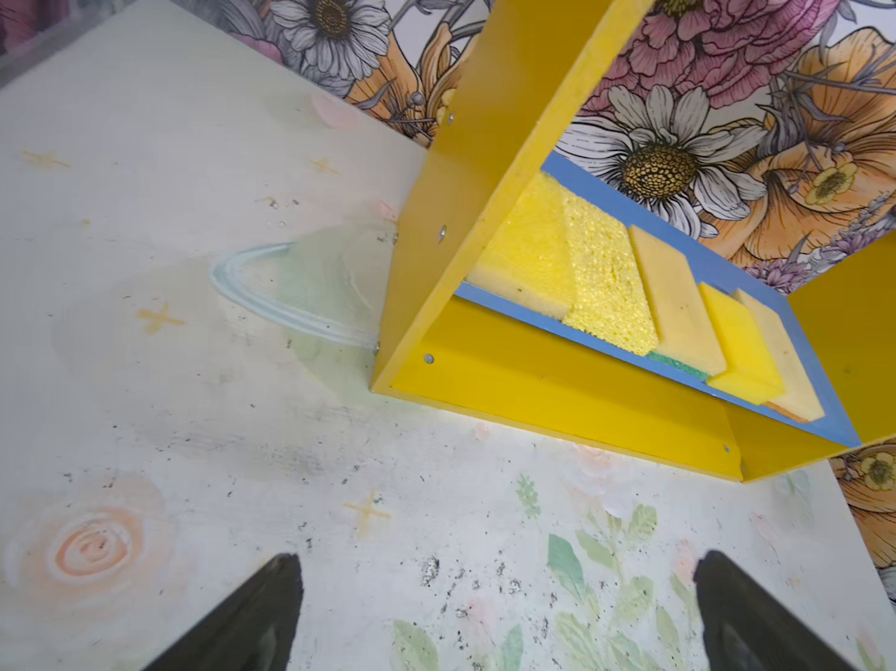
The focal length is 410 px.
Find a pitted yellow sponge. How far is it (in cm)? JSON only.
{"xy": [609, 314], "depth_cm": 26.7}
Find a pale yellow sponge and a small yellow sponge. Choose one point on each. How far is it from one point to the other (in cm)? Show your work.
Pale yellow sponge: at (690, 344), depth: about 29.7 cm
Small yellow sponge: at (754, 382), depth: about 32.6 cm
Gap across the image: about 7.1 cm
Depth gap = 32.6 - 29.7 = 2.9 cm
Straight-line distance = sqrt(gap across the image^2 + depth gap^2) = sqrt(7.1^2 + 2.9^2) = 7.7 cm
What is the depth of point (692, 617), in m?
0.388
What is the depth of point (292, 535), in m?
0.253
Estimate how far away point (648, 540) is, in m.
0.406
